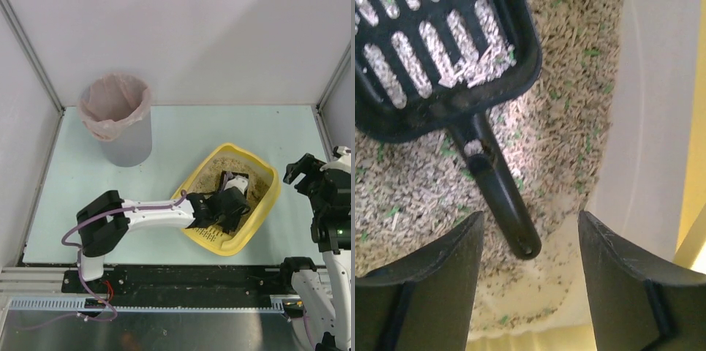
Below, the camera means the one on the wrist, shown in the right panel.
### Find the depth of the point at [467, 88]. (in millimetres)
162

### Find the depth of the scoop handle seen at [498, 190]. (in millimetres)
175

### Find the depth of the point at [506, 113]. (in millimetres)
175

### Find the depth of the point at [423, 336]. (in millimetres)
70

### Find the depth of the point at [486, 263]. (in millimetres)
208

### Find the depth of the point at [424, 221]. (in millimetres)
180

